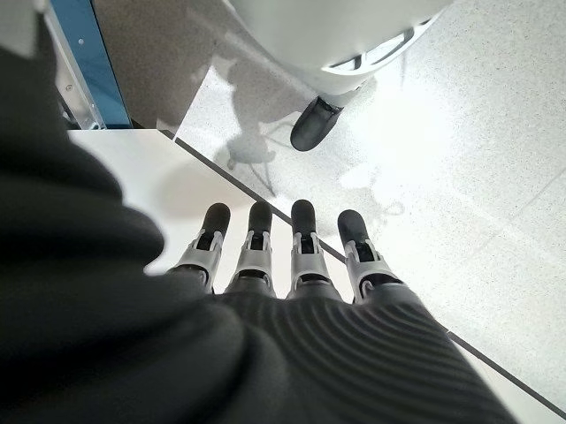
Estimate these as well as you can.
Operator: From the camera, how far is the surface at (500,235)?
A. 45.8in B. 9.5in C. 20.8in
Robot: C. 20.8in
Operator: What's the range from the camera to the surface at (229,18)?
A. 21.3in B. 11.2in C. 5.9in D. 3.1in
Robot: A. 21.3in
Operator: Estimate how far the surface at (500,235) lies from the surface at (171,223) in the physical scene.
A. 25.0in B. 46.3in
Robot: A. 25.0in
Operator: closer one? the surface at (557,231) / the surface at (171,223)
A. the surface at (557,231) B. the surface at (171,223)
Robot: B. the surface at (171,223)
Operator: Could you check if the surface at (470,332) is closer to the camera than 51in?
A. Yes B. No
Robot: A. Yes
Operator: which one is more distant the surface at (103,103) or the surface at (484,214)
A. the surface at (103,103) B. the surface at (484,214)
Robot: B. the surface at (484,214)
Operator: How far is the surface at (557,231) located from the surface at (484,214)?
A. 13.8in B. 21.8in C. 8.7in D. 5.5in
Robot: D. 5.5in
